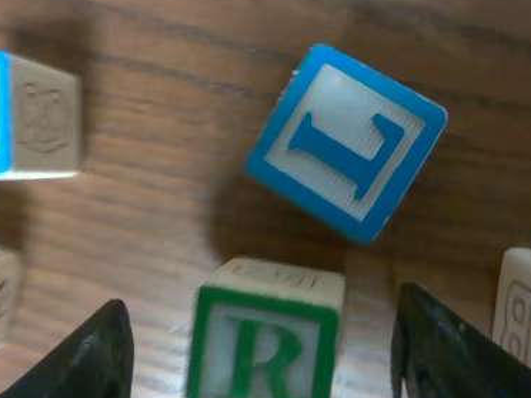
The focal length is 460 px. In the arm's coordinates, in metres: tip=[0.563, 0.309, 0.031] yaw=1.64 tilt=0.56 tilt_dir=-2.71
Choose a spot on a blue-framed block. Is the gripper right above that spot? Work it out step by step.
Blue-framed block: at (310, 143)
Going straight down, the gripper lands at: (250, 334)
Error right in the picture ~ 0.013 m
Error up in the picture ~ 0.039 m
Picture right, in the arm's axes = (cos(yaw), sin(yaw)) = (cos(1.64), sin(1.64)) = (-0.069, 0.998)
Picture up, in the arm's axes = (-sin(yaw), cos(yaw)) = (-0.998, -0.069)
Move = error right * picture right + error up * picture up = 0.013 * (-0.069, 0.998) + 0.039 * (-0.998, -0.069) = (-0.040, 0.010) m
Goal = tip + move = (0.563, 0.309) + (-0.040, 0.010) = (0.523, 0.319) m
Length of the move = sqrt((-0.040)**2 + 0.010**2) = 0.041 m
Lined up (within 0.02 m)? 0.041 >= 0.02, so no
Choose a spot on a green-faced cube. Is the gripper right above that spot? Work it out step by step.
Green-faced cube: at (270, 303)
Going straight down, the gripper lands at: (250, 334)
Error right in the picture ~ 0.003 m
Error up in the picture ~ 0.007 m
Picture right, in the arm's axes = (cos(yaw), sin(yaw)) = (cos(1.64), sin(1.64)) = (-0.069, 0.998)
Picture up, in the arm's axes = (-sin(yaw), cos(yaw)) = (-0.998, -0.069)
Move = error right * picture right + error up * picture up = 0.003 * (-0.069, 0.998) + 0.007 * (-0.998, -0.069) = (-0.007, 0.003) m
Goal = tip + move = (0.563, 0.309) + (-0.007, 0.003) = (0.556, 0.312) m
Length of the move = sqrt((-0.007)**2 + 0.003**2) = 0.008 m
Lined up (within 0.02 m)? 0.008 < 0.02, so yes
